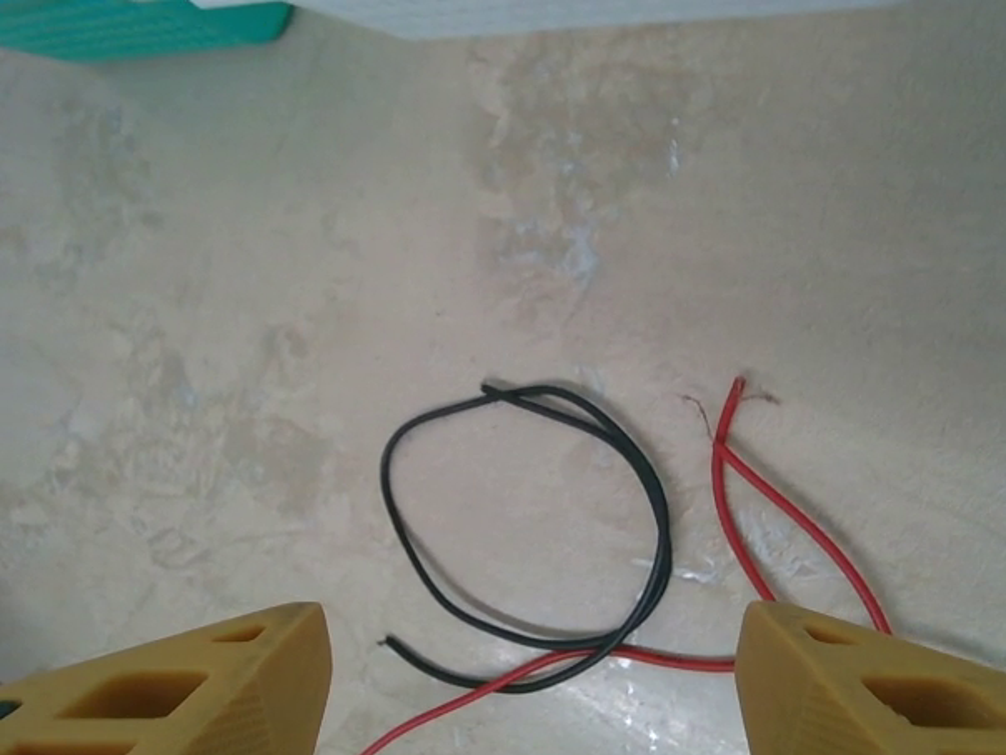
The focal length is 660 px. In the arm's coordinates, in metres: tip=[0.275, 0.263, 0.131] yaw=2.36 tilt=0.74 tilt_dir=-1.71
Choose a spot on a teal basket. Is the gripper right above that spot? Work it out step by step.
Teal basket: at (57, 29)
Going straight down, the gripper lands at: (725, 545)
Gap right in the image ≈ -0.304 m
Gap up in the image ≈ 0.237 m
Image right, in the arm's axes = (cos(yaw), sin(yaw)) = (cos(2.36), sin(2.36)) = (-0.710, 0.704)
Image up, in the arm's axes = (-sin(yaw), cos(yaw)) = (-0.704, -0.710)
Move = gap right × image right + gap up × image up = -0.304 × (-0.710, 0.704) + 0.237 × (-0.704, -0.710) = (0.049, -0.382) m
Goal = tip + move = (0.275, 0.263) + (0.049, -0.382) = (0.324, -0.119) m
Distance to move = √(0.049² + (-0.382)²) = 0.385 m
Lined up (within 0.02 m)? 0.385 ≥ 0.02, so no
